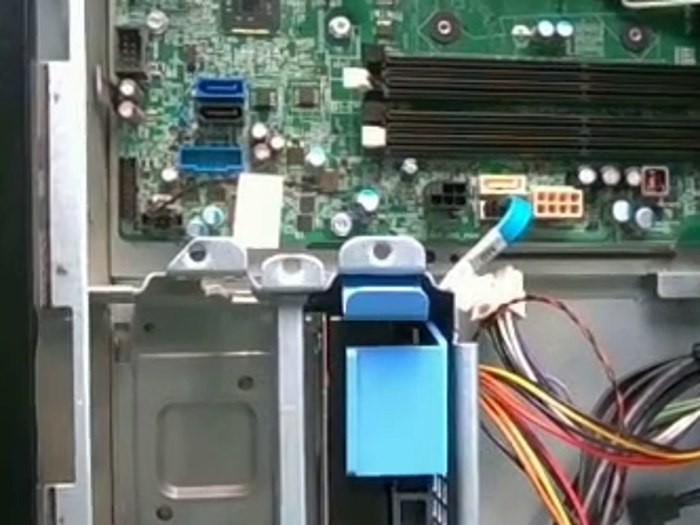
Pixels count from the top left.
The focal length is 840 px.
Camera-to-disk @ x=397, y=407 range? 166 mm
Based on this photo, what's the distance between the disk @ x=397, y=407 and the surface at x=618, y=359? 190 mm
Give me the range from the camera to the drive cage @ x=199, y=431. 313 mm
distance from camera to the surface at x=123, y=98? 299 mm
